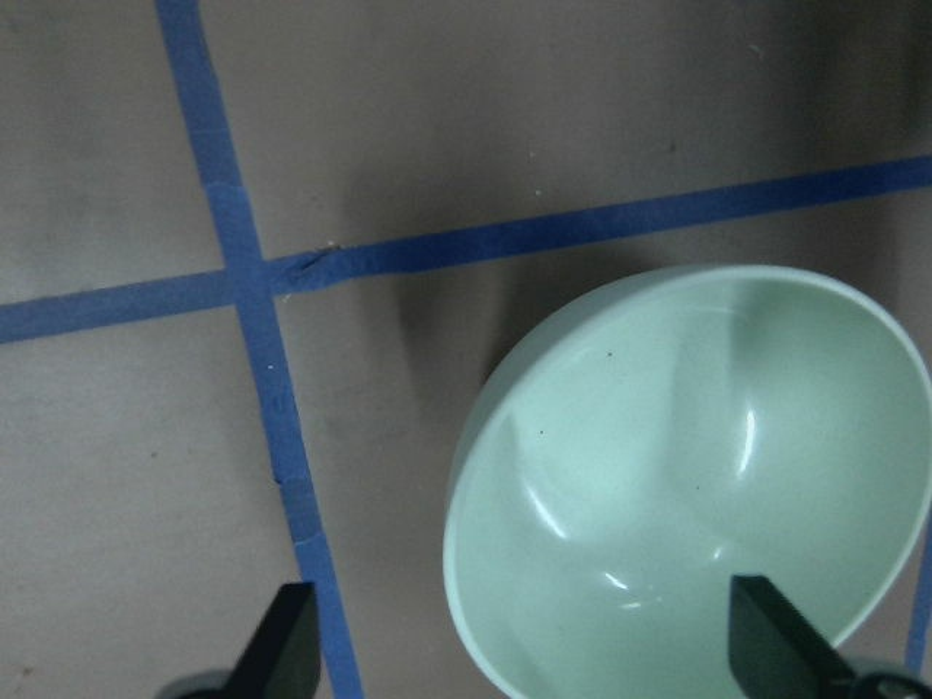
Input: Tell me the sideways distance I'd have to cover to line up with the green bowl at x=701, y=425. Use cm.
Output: 6.4 to the right
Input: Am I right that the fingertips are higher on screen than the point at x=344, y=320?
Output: no
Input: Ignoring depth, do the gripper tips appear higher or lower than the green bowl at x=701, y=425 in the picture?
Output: lower
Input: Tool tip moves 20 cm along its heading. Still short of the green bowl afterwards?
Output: no
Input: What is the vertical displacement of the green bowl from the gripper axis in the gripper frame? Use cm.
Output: 2.6 up
